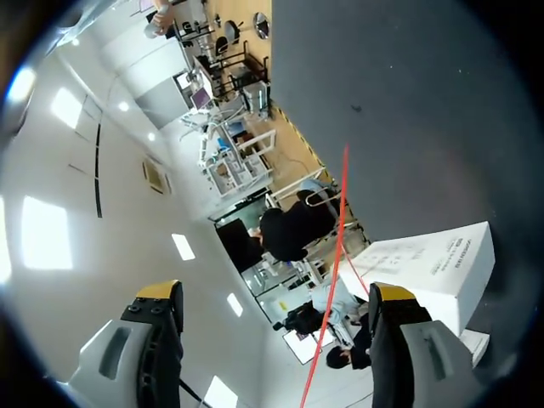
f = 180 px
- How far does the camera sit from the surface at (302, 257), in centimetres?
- approx. 156.2 cm
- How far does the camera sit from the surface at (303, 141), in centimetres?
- approx. 213.0 cm
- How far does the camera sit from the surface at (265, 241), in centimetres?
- approx. 146.7 cm
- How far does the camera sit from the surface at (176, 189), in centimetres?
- approx. 441.0 cm
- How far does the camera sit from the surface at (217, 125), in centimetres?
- approx. 229.7 cm
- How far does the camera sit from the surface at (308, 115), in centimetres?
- approx. 34.8 cm
